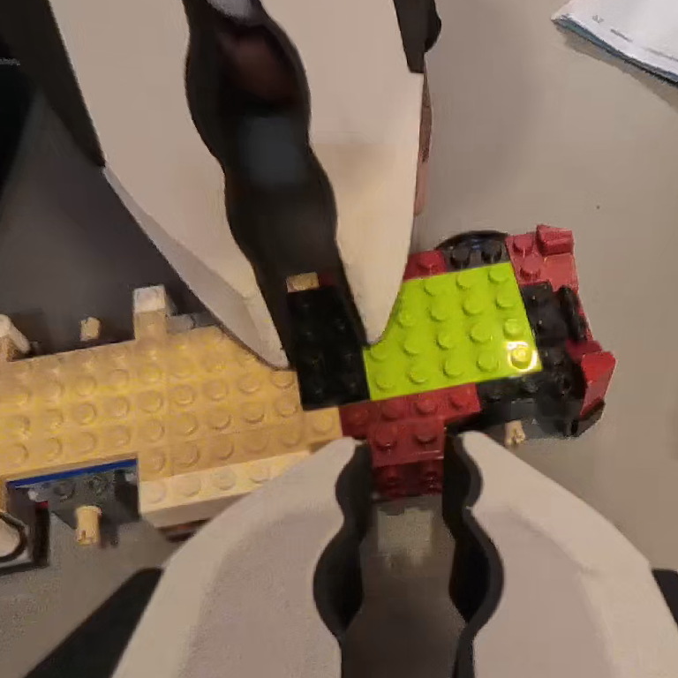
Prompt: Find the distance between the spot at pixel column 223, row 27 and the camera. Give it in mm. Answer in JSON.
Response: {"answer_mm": 197}

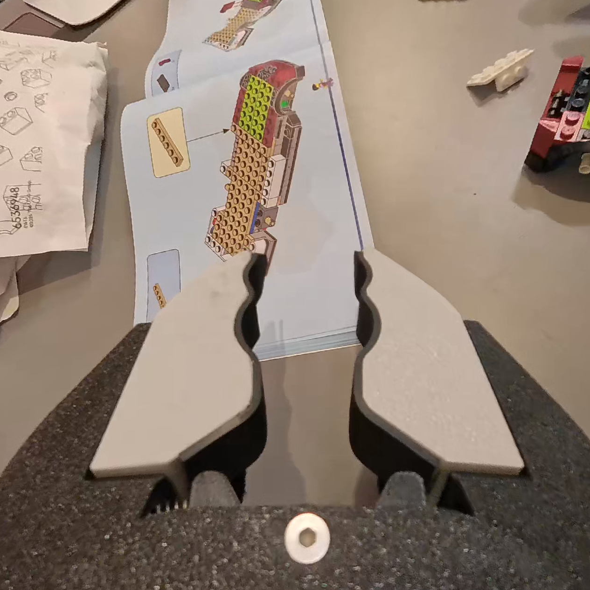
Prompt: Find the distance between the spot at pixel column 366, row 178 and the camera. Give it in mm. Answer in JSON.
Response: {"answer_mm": 199}

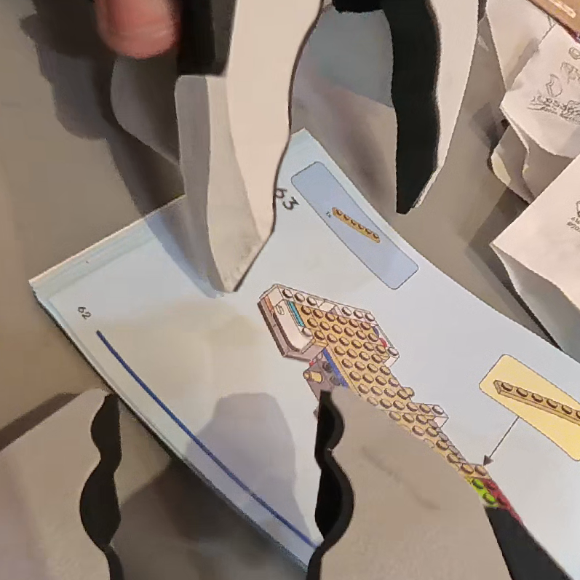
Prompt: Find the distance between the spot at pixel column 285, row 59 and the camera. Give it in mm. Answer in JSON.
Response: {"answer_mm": 154}

